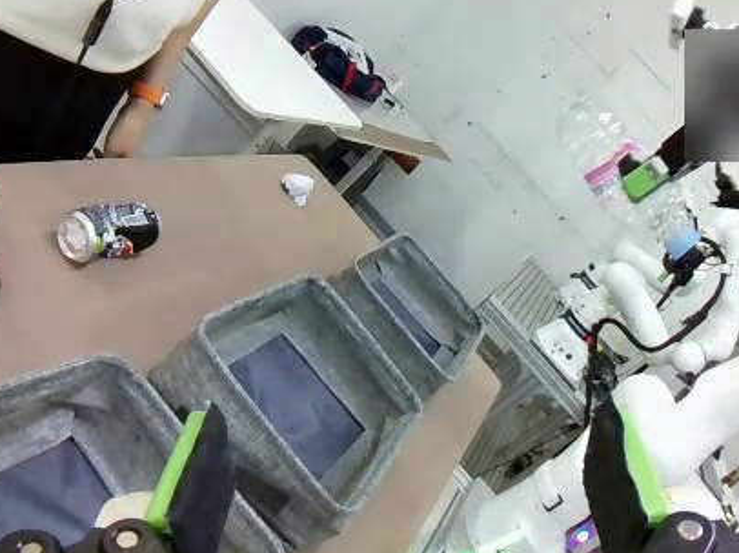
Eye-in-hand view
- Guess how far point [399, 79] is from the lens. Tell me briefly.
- Somewhere near 3.89 m.
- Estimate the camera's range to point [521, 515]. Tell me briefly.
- I'd say 0.99 m.
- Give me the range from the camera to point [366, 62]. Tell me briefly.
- The depth is 2.77 m.
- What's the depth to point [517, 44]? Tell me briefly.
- Estimated at 3.60 m.
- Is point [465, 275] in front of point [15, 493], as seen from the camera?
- nope
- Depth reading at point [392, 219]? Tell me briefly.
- It's 4.04 m away.
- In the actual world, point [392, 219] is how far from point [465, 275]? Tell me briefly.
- My estimate is 0.57 m.
